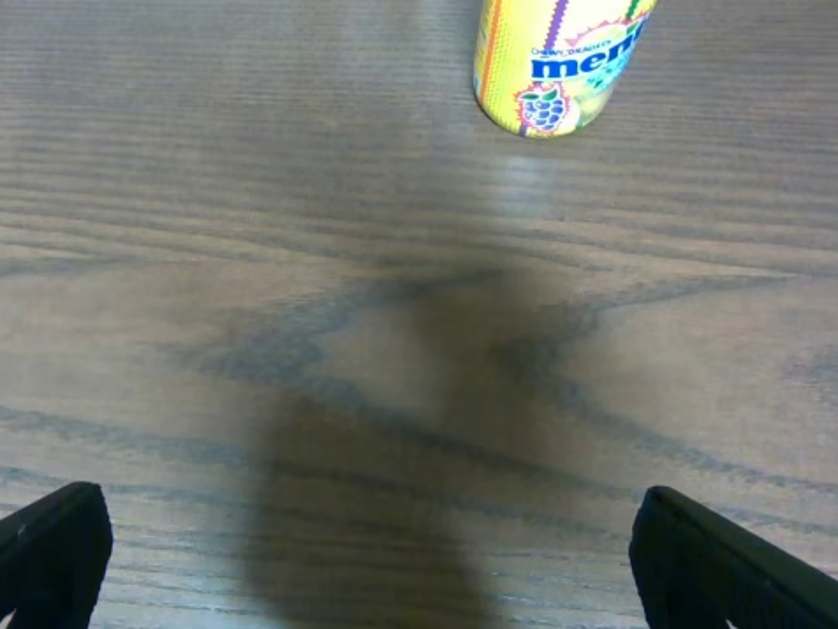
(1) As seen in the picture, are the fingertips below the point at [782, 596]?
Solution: No
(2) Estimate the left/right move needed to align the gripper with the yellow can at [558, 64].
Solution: Right: 6.7 cm
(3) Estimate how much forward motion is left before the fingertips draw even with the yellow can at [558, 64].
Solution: 14.3 cm
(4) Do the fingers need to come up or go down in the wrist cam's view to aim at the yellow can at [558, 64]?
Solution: Up
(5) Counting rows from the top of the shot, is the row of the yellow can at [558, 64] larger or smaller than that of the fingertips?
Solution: Smaller
